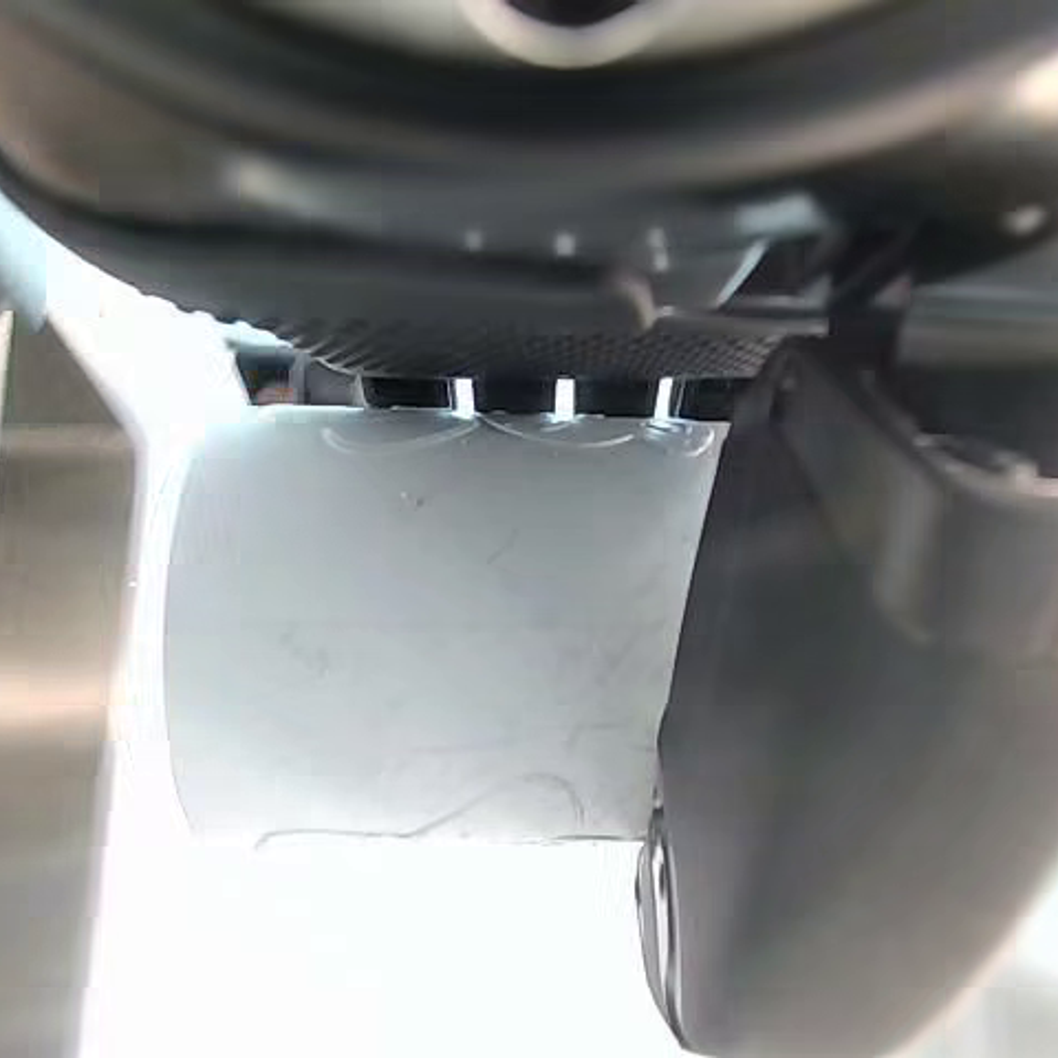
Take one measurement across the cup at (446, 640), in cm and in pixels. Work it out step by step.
Actual size ~ 5.4 cm
Endpoints: (446, 411), (446, 838)
Size in the image = 838 - 411 = 427 px
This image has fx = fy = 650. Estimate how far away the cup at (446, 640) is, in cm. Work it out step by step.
Depth = focal length * actual size / size in the image = 650 * 5.4 / 427 = 8.2 cm
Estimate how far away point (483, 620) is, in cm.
7.6
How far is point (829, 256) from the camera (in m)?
0.048
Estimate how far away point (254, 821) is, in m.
0.078
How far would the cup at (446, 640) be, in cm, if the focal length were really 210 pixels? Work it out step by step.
Depth = focal length * actual size / size in the image = 210 * 5.4 / 427 = 2.7 cm
